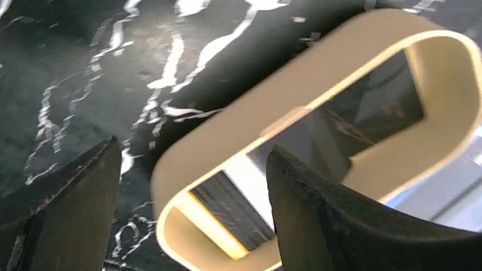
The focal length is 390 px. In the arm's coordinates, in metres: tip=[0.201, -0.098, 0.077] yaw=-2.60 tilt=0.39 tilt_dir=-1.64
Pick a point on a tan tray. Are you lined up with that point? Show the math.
Tan tray: pixel (446, 62)
Where the gripper would land: (165, 73)
Error right in the picture ~ 0.150 m
Error up in the picture ~ 0.003 m
Picture right, in the arm's axes = (cos(yaw), sin(yaw)) = (cos(-2.60), sin(-2.60)) = (-0.857, -0.516)
Picture up, in the arm's axes = (-sin(yaw), cos(yaw)) = (0.516, -0.857)
Move = error right * picture right + error up * picture up = 0.150 * (-0.857, -0.516) + 0.003 * (0.516, -0.857) = (-0.127, -0.080) m
Goal = tip + move = (0.201, -0.098) + (-0.127, -0.080) = (0.074, -0.178) m
Distance to move = sqrt((-0.127)**2 + (-0.080)**2) = 0.150 m
Lined up (within 0.02 m)? 0.150 >= 0.02, so no
